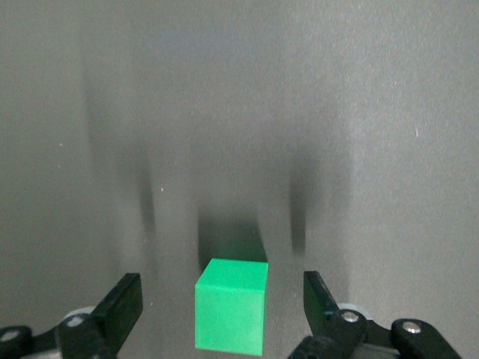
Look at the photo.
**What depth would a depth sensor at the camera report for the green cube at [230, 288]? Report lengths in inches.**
5.6

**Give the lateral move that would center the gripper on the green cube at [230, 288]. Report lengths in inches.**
0.2 to the right

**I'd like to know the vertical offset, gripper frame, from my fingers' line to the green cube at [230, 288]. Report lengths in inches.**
0.5 up

